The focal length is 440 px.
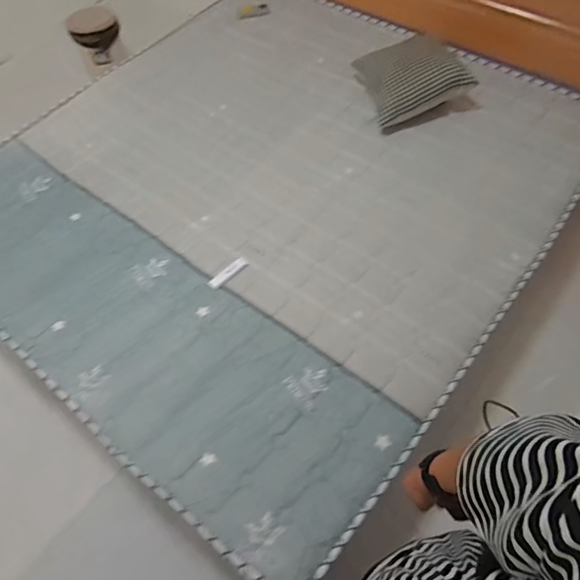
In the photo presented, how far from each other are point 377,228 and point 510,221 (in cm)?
41.7

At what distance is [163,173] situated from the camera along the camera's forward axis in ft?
5.024

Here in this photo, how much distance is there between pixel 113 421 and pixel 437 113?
1.545m

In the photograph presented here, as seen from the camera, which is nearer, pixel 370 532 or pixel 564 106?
pixel 370 532

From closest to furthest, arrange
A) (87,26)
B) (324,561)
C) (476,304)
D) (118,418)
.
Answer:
(324,561) → (118,418) → (476,304) → (87,26)

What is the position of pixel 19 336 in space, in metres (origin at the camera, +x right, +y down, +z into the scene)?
(-0.743, 0.129, 1.162)

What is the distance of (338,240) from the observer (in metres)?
1.414

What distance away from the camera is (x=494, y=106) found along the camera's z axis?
1.727 metres

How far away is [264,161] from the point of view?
159.3 cm

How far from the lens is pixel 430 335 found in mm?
1232

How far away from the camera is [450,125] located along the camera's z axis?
5.530ft

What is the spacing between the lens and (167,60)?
1884mm

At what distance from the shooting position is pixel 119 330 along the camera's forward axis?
1.195 meters

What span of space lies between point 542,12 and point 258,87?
1031mm

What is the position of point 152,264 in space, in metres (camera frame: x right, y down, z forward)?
(-0.414, -0.073, 1.313)

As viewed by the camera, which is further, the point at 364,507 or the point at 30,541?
the point at 30,541

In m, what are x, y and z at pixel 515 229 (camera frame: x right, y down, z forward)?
(0.691, -0.182, 1.437)

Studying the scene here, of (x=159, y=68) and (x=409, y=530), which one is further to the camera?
(x=159, y=68)

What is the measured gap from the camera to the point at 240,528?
0.936 m

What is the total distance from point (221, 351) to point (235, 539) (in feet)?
1.477

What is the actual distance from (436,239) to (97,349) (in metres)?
1.042

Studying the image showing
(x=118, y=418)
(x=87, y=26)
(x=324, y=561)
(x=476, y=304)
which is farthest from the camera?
(x=87, y=26)

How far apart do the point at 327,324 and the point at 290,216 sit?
0.401 metres
